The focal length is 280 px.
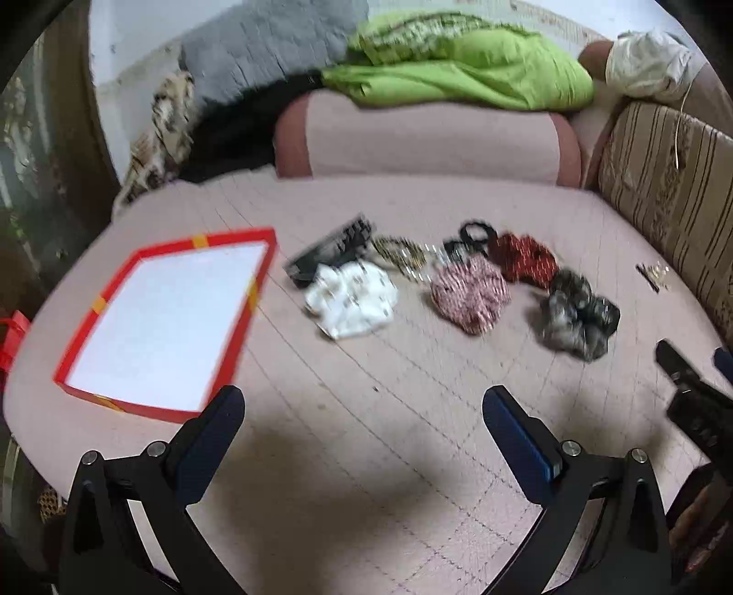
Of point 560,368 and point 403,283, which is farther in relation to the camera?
point 403,283

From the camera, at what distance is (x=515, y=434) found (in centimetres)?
7.4

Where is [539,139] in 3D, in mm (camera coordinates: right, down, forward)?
(426, -407, 499)

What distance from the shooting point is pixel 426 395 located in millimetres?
203

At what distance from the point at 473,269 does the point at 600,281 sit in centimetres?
21.3

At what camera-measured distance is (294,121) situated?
0.550 m

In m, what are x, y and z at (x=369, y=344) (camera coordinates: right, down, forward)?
(0.004, 0.033, 0.243)

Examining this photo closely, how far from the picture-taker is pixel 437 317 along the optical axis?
26.3cm

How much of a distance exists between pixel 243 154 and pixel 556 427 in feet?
2.721

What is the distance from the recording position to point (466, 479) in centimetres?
15.2

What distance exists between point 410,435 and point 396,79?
644mm

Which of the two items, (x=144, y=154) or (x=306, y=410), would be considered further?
(x=144, y=154)

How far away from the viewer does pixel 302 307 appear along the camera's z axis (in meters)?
0.280

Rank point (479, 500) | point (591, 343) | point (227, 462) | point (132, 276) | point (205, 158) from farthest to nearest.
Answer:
point (205, 158) → point (132, 276) → point (591, 343) → point (227, 462) → point (479, 500)

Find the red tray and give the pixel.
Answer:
(91, 338)

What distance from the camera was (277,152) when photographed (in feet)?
1.975

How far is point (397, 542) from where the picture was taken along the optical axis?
0.126m

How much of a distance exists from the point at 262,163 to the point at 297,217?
14.18 inches
